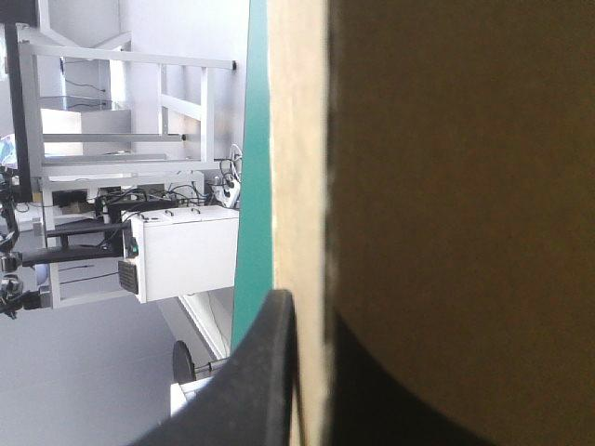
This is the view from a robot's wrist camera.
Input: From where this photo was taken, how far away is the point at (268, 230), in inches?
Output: 20.6 inches
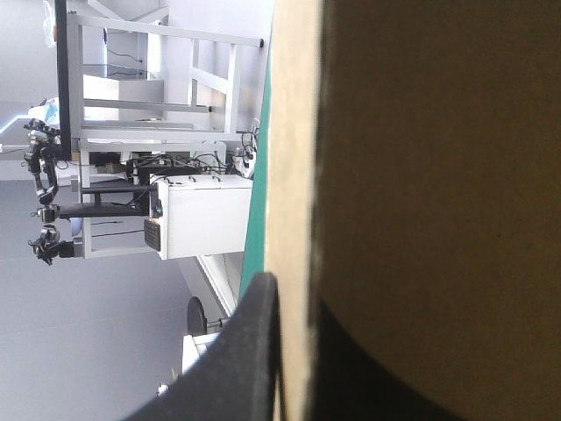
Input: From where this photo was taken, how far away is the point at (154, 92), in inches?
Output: 152.8 inches
